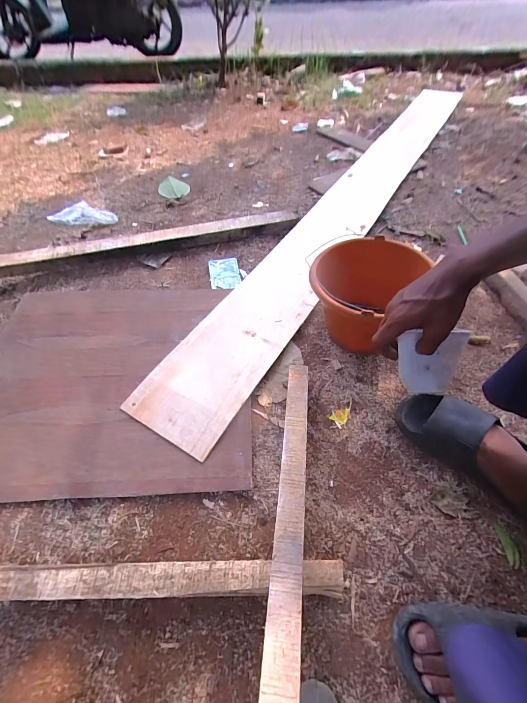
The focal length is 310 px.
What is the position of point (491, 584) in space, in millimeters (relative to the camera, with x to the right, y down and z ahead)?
(324, 332, 437)

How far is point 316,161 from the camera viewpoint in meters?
1.367

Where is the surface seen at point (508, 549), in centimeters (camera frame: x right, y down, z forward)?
(36.6, 29.7, 45.9)

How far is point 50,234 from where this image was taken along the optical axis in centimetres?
102.4

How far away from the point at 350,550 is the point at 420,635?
0.388 feet

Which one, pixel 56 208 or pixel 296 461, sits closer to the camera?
pixel 296 461

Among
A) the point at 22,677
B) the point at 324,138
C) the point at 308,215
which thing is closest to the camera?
the point at 22,677

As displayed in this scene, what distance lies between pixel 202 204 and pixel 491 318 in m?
0.982

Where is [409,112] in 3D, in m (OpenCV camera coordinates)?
(0.765, -1.253, 1.614)

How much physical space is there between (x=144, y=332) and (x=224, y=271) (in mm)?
286

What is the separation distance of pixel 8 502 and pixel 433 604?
2.193 ft

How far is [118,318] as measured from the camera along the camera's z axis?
755 mm

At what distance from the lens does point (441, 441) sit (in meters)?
0.535

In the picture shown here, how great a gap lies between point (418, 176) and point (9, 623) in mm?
1655

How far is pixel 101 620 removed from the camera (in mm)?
429

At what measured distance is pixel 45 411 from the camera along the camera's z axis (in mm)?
610

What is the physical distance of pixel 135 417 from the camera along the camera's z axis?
600mm

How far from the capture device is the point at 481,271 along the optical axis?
354 mm

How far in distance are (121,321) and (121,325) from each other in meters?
0.013

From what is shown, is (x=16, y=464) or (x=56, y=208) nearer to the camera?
(x=16, y=464)

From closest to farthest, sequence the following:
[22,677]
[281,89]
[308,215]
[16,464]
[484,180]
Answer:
1. [22,677]
2. [16,464]
3. [308,215]
4. [484,180]
5. [281,89]

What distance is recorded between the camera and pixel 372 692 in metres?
0.380

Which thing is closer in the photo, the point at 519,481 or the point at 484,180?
the point at 519,481
